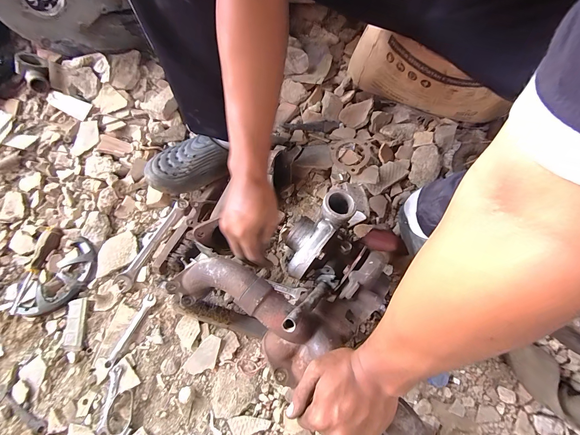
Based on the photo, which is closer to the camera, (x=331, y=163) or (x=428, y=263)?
(x=428, y=263)

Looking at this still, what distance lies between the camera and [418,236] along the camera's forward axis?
0.47 meters

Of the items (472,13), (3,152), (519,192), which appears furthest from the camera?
(3,152)

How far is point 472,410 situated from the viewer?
44.2cm

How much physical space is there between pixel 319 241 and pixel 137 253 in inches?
14.44

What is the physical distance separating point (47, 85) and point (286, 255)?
2.505 feet

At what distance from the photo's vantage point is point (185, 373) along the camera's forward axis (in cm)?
47.0

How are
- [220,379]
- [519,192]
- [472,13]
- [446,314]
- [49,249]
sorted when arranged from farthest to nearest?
1. [49,249]
2. [220,379]
3. [472,13]
4. [446,314]
5. [519,192]

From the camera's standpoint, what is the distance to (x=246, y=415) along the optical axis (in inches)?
17.44

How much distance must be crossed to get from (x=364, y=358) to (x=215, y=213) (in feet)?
1.16

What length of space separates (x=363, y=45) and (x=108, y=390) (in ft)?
2.65

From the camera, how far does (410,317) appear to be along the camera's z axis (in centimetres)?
21.0

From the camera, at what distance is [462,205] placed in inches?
6.70

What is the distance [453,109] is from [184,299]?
2.017 feet

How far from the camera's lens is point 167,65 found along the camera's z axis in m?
0.44

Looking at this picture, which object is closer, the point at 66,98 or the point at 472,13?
the point at 472,13

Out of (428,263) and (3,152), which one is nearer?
(428,263)

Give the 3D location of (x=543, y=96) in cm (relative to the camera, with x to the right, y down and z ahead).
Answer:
(10.0, -4.8, 11.2)

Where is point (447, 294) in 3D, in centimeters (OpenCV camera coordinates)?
(9.5, 4.6, 17.3)

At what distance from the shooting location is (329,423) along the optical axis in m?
0.30

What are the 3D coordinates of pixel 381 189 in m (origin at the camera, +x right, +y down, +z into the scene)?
(0.191, -0.057, 0.595)

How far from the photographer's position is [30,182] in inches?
25.41

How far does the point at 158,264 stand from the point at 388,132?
0.55 metres
